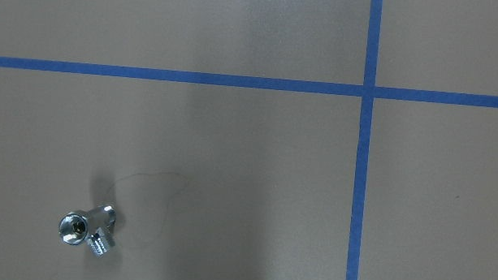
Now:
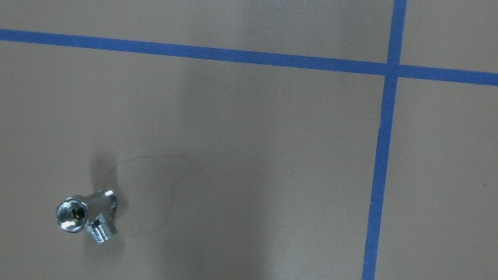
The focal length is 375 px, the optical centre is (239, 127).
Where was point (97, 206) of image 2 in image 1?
[96, 220]
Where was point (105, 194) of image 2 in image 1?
[104, 209]
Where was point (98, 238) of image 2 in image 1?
[98, 250]
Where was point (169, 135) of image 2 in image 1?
[164, 153]
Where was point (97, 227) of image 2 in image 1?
[97, 240]
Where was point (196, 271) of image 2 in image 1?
out of view
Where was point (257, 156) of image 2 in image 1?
[245, 172]
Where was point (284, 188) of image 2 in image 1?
[271, 202]
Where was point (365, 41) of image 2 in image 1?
[343, 66]
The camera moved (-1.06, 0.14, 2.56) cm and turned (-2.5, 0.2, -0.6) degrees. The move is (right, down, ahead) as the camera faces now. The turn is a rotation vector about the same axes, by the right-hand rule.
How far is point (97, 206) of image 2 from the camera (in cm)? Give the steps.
In image 1: (96, 220)
Lens distortion: small
Corrected for the turn = (96, 220) rotated by (2.5, -0.2, 0.6) degrees = (95, 201)
Shift in y = 201 - 206 = -5 px, too small to triangulate
Depth ~ 28.7 cm
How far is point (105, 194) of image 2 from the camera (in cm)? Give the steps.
In image 1: (104, 209)
Lens distortion: small
Corrected for the turn = (104, 209) rotated by (2.5, -0.2, 0.6) degrees = (103, 191)
Shift in y = 191 - 194 = -3 px, too small to triangulate
Depth ~ 32.0 cm
